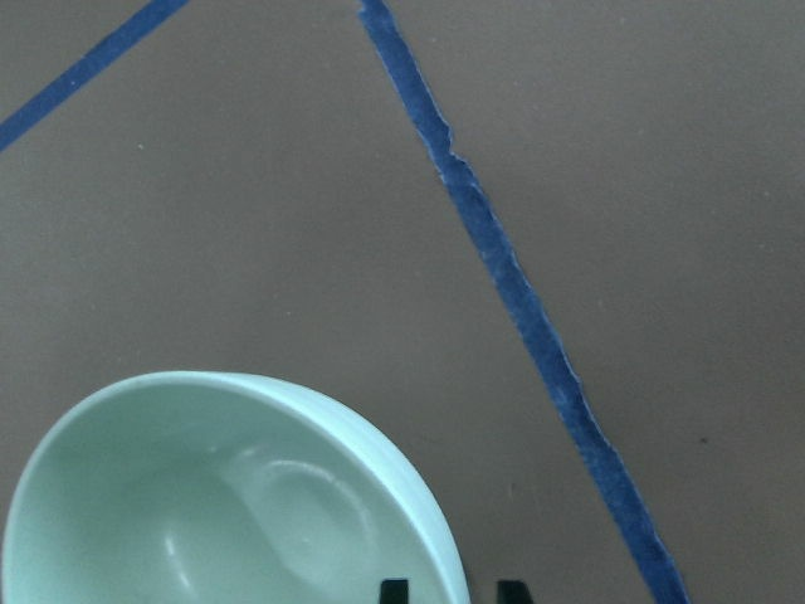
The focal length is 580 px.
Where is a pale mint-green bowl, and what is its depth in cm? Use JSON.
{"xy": [185, 487], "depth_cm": 18.9}
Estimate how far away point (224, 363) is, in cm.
20.5
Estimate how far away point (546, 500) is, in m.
0.173
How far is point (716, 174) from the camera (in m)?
0.158
